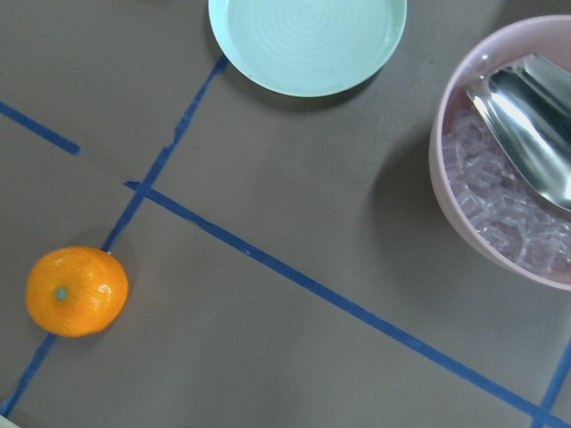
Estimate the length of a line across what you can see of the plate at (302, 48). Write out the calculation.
Real size ≈ 16.4 cm
Edges: (221, 48), (395, 48)
Apparent size = 395 − 221 = 174 px
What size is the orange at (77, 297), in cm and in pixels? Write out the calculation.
Real size ≈ 7.0 cm
Edges: (77, 246), (77, 336)
Apparent size = 336 − 246 = 90 px
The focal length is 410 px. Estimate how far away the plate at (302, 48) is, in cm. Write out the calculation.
Distance = focal length × real size ÷ apparent size = 410 × 16.4 ÷ 174 = 38.6 cm
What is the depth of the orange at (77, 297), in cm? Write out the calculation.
Distance = focal length × real size ÷ apparent size = 410 × 7.0 ÷ 90 = 31.9 cm
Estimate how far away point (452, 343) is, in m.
0.362
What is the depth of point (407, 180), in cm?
38.2
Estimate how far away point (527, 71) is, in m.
0.335
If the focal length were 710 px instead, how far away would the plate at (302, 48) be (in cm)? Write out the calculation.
Distance = focal length × real size ÷ apparent size = 710 × 16.4 ÷ 174 = 66.9 cm
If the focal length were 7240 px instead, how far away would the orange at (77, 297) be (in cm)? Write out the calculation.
Distance = focal length × real size ÷ apparent size = 7240 × 7.0 ÷ 90 = 563.1 cm
